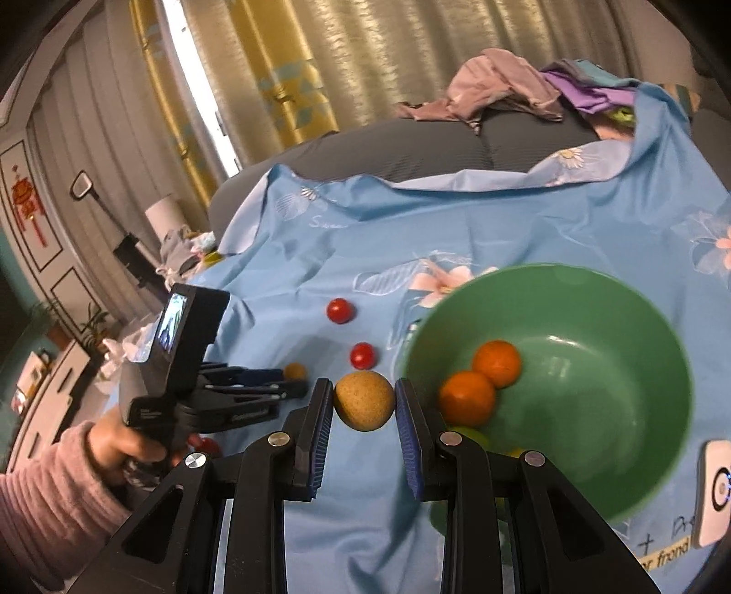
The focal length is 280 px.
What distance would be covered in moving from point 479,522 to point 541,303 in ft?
0.703

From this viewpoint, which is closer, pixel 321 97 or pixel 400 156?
pixel 400 156

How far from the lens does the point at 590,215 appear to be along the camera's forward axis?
0.332 metres

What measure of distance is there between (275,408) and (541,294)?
0.238m

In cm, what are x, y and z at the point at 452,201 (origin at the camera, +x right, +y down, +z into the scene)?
(18.1, -22.9, 52.3)

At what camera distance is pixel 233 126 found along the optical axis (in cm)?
83.9

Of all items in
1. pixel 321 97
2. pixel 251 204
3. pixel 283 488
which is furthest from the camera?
pixel 321 97

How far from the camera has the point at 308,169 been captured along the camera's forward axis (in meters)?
0.578

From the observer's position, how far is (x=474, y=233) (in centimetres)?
40.3

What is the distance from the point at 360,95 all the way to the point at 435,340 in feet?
3.207

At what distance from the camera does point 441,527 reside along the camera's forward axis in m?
0.100

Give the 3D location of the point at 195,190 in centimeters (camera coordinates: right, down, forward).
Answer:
(-81.4, -59.6, 109.1)

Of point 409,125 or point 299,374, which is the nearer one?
point 299,374

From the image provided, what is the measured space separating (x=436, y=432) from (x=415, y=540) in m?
0.128

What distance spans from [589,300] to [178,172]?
1.539m

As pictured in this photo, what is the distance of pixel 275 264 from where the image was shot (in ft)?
1.776

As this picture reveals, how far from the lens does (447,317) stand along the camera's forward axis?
212 mm

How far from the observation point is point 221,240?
696mm

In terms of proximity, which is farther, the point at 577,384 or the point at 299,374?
the point at 299,374

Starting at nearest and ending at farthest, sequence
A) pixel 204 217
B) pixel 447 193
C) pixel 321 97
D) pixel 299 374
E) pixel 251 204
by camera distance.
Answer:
pixel 299 374 → pixel 447 193 → pixel 251 204 → pixel 321 97 → pixel 204 217

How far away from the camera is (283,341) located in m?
0.358

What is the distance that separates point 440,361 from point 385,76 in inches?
40.25

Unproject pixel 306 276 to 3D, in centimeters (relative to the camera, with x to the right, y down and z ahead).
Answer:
(-8.7, -5.6, 41.8)
